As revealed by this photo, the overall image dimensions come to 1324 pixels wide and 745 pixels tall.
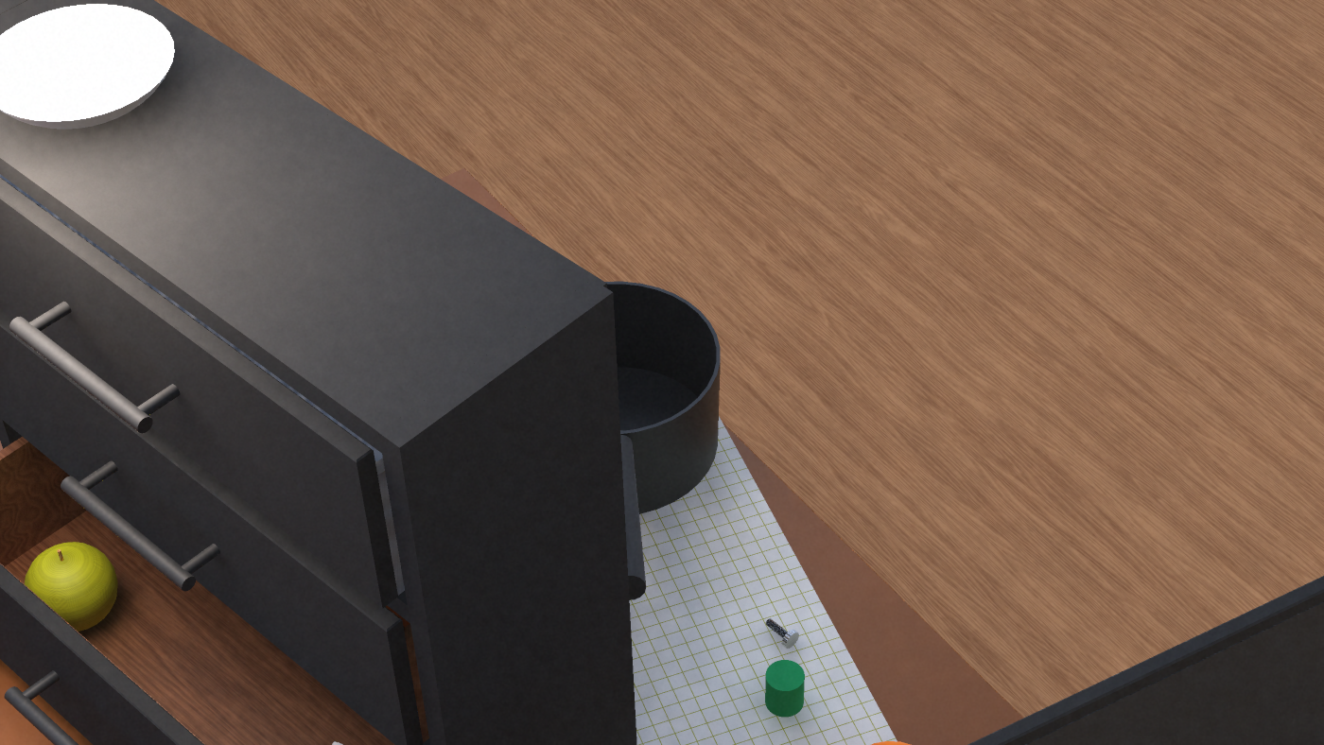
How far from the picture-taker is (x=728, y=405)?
2.820 m

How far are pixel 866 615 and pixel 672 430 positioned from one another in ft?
0.657

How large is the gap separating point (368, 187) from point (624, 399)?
1.734 ft

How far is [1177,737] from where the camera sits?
1063 mm

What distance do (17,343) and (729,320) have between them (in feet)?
5.176

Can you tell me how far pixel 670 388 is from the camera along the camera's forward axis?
1788mm

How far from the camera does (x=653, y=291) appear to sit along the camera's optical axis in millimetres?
1741

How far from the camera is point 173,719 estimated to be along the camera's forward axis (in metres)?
1.392

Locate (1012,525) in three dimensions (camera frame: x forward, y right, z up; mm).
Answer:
(2663, 428, -186)

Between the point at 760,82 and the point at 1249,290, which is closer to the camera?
the point at 1249,290

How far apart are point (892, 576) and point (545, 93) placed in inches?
41.69

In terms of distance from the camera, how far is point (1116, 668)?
8.218 feet

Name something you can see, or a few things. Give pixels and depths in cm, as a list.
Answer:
- cylinder (784, 688): 153.5 cm

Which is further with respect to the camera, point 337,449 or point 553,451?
point 553,451

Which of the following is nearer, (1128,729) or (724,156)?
(1128,729)

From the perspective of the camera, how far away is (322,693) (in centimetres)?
155.6

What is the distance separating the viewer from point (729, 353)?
2889 mm

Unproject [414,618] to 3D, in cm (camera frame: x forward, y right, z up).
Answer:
(124.8, -14.1, -14.1)
